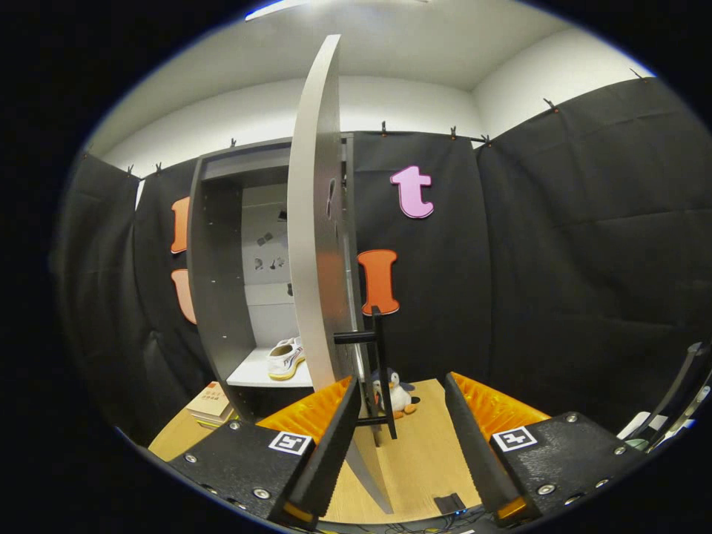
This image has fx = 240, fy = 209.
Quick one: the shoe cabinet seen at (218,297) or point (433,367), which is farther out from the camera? point (433,367)
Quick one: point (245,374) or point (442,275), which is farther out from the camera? point (442,275)
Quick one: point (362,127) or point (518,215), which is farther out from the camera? point (362,127)
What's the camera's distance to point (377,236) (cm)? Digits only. 107.1
